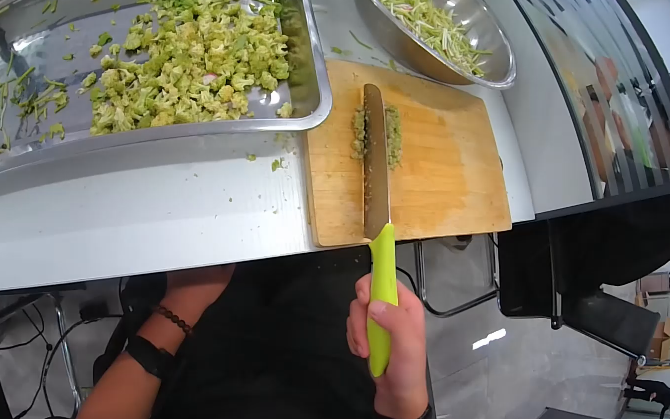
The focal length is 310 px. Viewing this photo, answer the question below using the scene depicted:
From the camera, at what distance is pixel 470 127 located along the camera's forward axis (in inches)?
16.09

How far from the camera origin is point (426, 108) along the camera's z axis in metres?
0.380

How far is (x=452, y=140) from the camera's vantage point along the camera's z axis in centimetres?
38.9

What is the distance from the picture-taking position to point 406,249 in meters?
1.222

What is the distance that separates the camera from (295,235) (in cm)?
29.5

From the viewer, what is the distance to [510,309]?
2.849 ft

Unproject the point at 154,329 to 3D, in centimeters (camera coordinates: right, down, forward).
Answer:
(-22.0, 14.1, 30.2)

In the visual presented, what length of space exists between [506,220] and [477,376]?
129.2cm

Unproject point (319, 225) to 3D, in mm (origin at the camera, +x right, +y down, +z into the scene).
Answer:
(-14, 15, 289)

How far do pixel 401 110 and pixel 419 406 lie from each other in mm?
338

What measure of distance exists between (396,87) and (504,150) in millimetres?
296

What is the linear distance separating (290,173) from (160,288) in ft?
0.812

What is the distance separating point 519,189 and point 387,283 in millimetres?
412

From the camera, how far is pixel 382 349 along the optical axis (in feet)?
0.780

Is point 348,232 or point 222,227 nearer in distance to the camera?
point 222,227

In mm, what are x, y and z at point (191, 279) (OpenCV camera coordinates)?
(-191, 90, 365)

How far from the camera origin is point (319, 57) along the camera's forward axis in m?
0.297

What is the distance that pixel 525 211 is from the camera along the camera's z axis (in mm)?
495

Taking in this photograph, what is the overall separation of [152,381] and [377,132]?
0.374 m
